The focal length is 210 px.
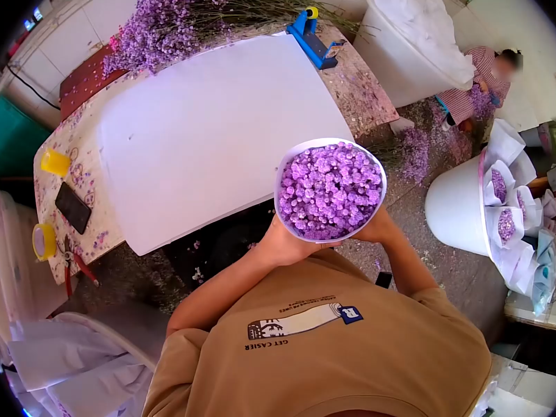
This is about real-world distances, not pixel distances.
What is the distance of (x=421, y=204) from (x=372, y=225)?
131.4 cm

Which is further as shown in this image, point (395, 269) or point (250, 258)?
point (395, 269)

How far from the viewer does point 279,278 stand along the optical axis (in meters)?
0.34

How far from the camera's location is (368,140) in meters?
1.26

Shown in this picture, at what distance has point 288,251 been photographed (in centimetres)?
28.8

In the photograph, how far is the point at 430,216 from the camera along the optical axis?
1.26 metres

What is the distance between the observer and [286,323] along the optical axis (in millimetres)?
234

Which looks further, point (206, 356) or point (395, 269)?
point (395, 269)

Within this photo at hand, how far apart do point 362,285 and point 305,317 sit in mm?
119

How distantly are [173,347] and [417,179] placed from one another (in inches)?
62.03

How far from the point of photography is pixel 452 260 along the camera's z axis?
1.38m

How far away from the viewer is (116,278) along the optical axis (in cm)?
90.8

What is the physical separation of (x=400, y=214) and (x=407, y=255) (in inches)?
42.37

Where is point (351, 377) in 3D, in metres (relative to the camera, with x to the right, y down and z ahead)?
(0.065, 0.155, 0.142)

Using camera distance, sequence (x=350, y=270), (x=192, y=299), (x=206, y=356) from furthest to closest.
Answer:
(x=350, y=270), (x=192, y=299), (x=206, y=356)

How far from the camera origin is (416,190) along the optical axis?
51.89 inches

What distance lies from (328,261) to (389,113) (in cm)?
50.5

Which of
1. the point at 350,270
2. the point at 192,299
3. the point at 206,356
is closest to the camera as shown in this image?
the point at 206,356

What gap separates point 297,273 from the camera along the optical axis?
0.35 meters

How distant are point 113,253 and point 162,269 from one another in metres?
0.42

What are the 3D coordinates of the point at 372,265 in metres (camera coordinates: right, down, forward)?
(0.576, 0.344, 1.187)

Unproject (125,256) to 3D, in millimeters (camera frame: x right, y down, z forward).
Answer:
(-851, 253, 942)
